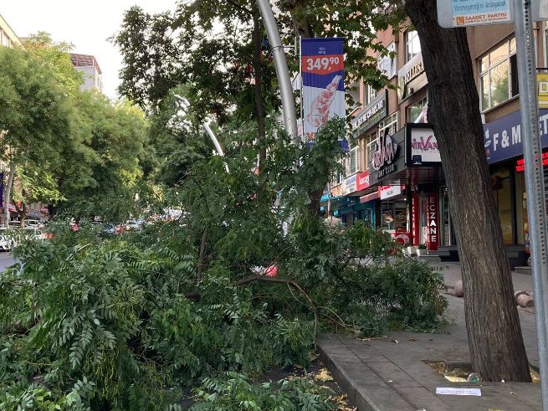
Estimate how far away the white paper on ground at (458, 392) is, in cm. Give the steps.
Endpoints: (435, 390), (481, 392)
Real size ~ 34.6 cm
Size in pixels = sqrt((481 - 435)**2 + (392 - 390)**2) = 46 px
Focal length ~ 620 px
Depth = focal length * real size / size in pixels = 620 * 34.6 / 46 = 466.3 cm
